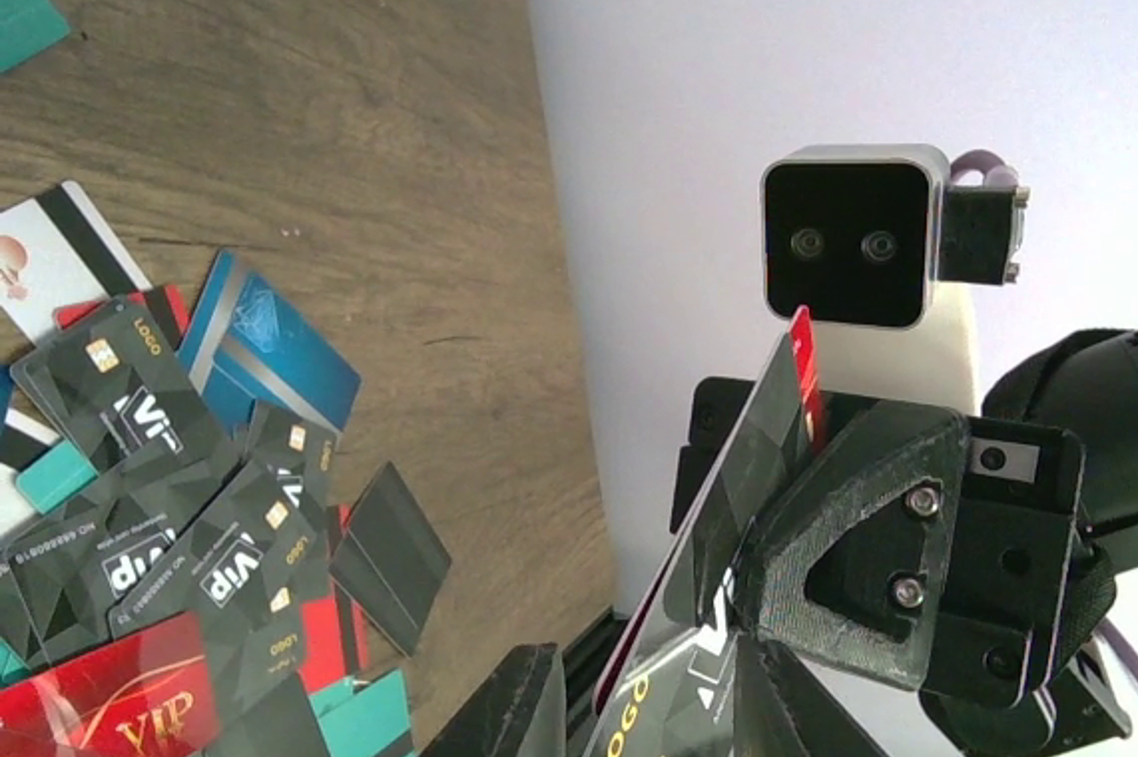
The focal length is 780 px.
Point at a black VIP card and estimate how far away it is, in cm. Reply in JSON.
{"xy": [108, 381], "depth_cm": 29.1}
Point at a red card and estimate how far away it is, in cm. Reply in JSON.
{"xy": [134, 704], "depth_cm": 28.4}
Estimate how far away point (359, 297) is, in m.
0.44
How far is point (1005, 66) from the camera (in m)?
0.64
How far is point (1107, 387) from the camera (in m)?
0.24
